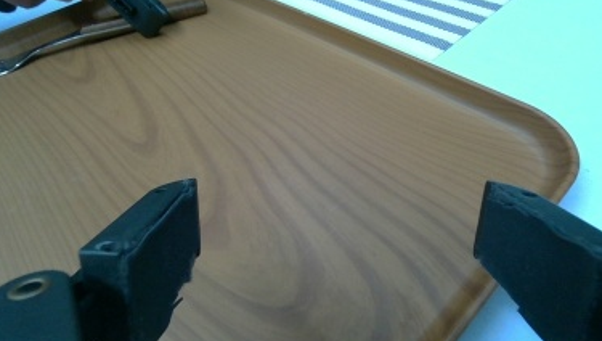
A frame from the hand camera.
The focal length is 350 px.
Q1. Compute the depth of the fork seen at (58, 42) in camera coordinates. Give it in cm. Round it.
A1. approximately 27 cm

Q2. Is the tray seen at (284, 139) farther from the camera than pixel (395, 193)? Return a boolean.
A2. true

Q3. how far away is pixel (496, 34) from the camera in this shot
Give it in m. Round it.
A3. approximately 0.23 m

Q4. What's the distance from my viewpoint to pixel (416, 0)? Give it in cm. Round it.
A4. approximately 28 cm

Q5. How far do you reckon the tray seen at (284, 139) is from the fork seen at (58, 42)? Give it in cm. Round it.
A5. approximately 22 cm

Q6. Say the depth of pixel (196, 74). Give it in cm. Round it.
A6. approximately 23 cm

